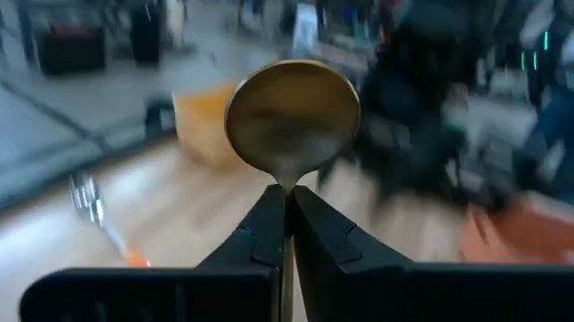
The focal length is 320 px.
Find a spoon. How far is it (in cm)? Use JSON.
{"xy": [291, 112], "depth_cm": 11.0}
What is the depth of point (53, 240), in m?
0.352
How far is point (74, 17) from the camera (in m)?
3.049
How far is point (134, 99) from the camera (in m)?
2.659
